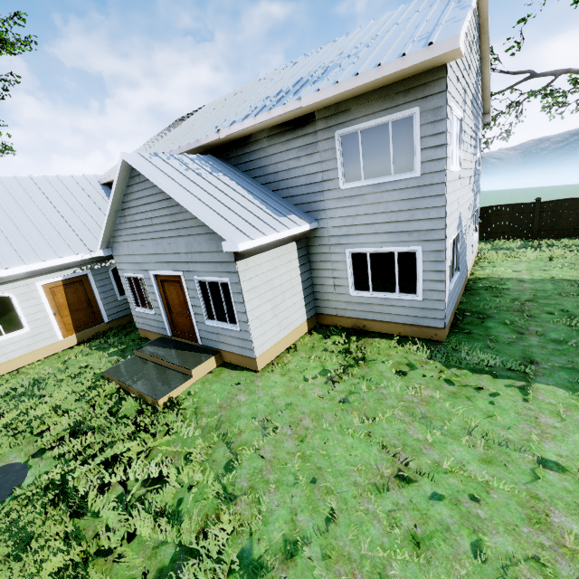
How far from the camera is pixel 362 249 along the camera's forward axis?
25.9ft

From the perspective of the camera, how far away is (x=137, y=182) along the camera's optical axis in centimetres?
782

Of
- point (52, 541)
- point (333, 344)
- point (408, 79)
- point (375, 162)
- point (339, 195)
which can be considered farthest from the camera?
point (333, 344)

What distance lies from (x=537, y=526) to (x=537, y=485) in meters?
0.64

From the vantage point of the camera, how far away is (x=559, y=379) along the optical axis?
5641 millimetres

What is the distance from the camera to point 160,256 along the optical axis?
831cm

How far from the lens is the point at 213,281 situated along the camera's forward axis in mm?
7375

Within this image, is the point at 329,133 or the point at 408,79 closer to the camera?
the point at 408,79

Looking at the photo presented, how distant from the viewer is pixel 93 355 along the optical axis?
32.9ft

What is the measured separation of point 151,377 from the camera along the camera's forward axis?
773 cm

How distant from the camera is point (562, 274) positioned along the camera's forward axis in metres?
10.7

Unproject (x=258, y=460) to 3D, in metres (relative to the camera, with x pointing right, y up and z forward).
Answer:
(-0.53, -2.91, 4.91)

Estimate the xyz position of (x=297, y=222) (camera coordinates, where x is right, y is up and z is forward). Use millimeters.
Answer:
(206, 1806, 7758)

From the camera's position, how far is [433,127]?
6121mm

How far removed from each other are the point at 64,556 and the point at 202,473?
6.44 ft

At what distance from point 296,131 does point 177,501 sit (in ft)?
28.2

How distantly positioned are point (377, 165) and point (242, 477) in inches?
281

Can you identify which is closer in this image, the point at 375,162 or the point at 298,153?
the point at 375,162

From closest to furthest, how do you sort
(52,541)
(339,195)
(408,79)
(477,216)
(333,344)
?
(52,541), (408,79), (339,195), (333,344), (477,216)

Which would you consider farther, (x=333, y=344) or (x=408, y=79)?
(x=333, y=344)

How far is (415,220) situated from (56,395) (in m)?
10.3

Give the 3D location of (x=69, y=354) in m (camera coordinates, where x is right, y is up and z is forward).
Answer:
(-8.00, -2.35, 10.52)

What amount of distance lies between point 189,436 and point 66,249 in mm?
8946
